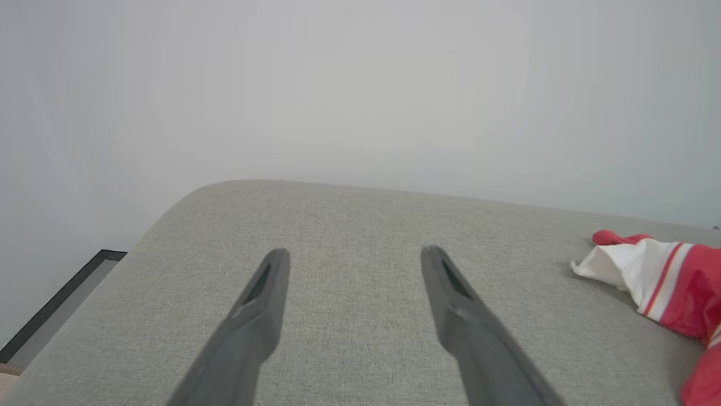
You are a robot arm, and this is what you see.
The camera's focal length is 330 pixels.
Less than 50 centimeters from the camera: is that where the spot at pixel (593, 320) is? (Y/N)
Y
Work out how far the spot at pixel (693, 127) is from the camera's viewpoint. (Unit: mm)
569 millimeters
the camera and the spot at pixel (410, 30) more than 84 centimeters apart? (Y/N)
N
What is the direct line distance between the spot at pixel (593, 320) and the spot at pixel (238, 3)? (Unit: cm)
58.3 centimeters
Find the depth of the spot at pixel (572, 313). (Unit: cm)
28.5 centimeters
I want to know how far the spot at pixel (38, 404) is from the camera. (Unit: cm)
20.5 centimeters
